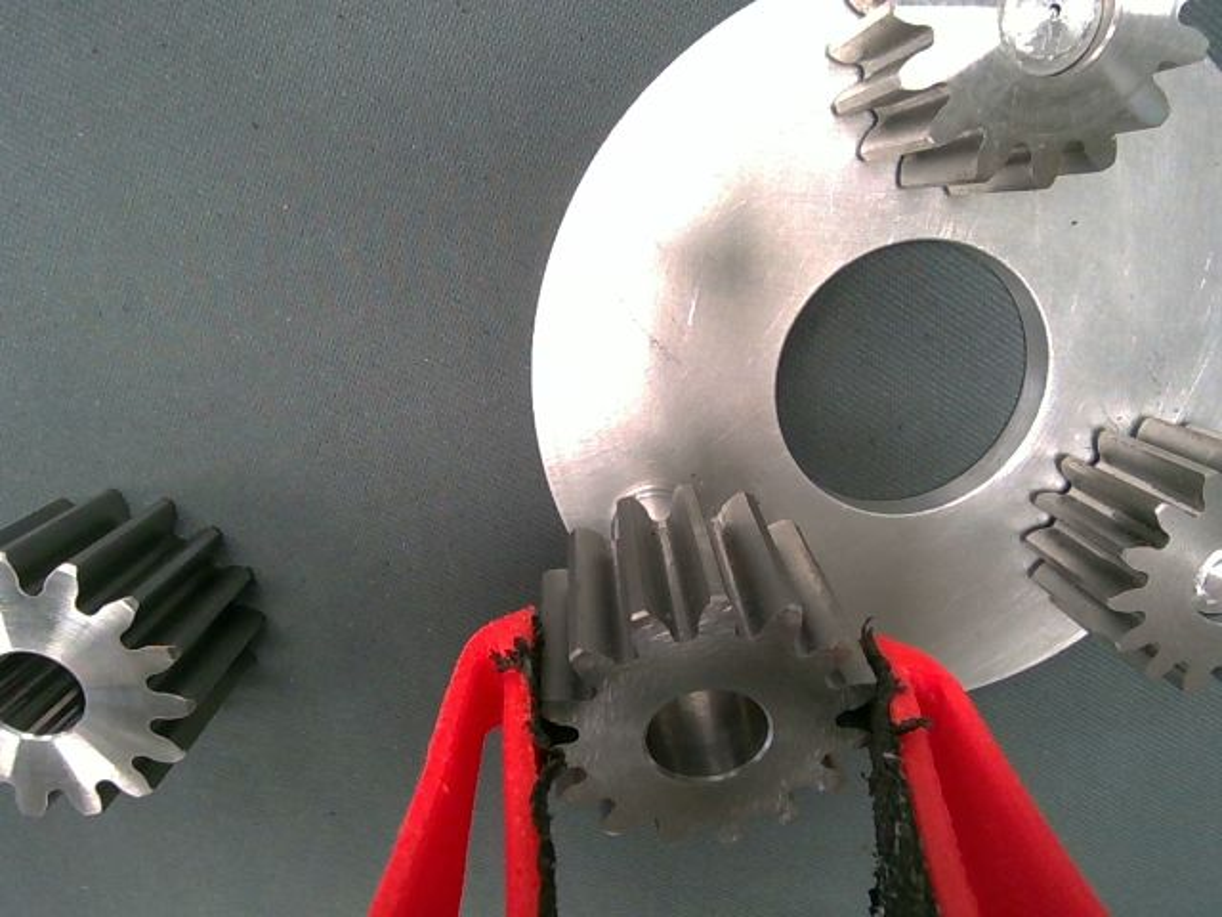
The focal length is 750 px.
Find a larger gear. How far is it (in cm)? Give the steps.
Location: (707, 663)
Opposite edges: (545, 661), (863, 661)
Span in the image = 863 - 545 = 318 px
Actual span ≈ 3.7 cm
Distance = focal length × actual span / span in the image = 750 × 3.7 / 318 = 8.7 cm
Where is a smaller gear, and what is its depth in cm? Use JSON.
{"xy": [1131, 545], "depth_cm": 12.2}
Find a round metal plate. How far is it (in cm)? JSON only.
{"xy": [728, 195], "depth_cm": 12.6}
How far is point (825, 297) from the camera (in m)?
0.138
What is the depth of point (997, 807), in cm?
7.0
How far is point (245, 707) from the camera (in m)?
0.160
